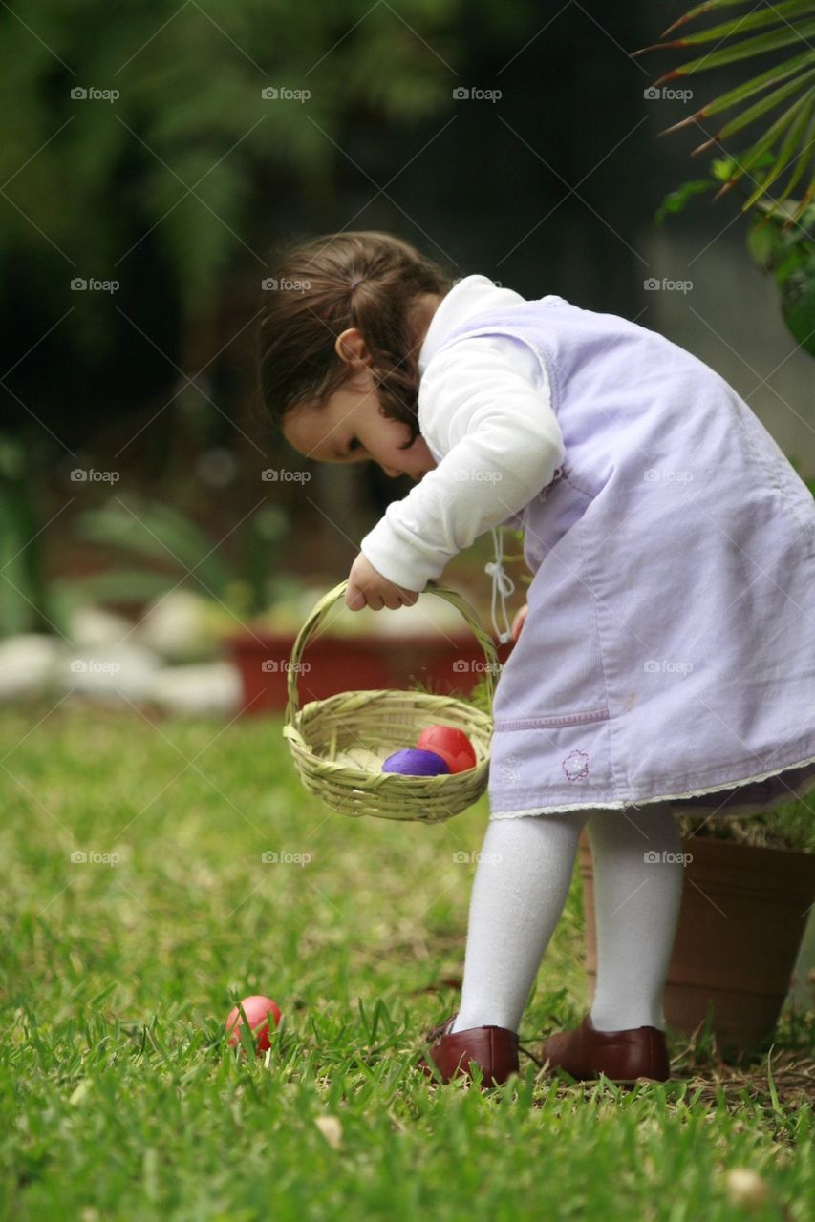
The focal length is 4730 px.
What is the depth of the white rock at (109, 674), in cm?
691.9
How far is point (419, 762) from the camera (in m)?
4.089
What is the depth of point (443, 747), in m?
4.149
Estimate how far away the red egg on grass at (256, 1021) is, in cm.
412.2
